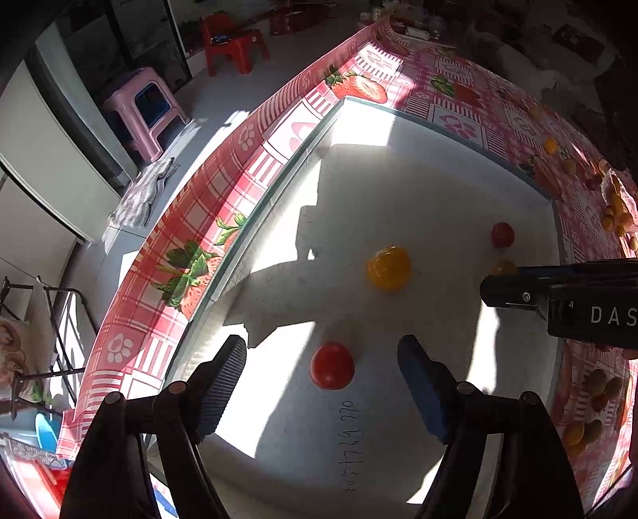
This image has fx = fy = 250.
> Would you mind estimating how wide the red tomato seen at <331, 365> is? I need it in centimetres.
Approximately 2.2 centimetres
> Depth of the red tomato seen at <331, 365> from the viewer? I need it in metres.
Approximately 0.112 metres
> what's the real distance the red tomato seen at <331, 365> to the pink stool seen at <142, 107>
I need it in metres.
Approximately 1.467 metres
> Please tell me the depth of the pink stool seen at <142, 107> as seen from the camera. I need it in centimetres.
Approximately 79.9 centimetres
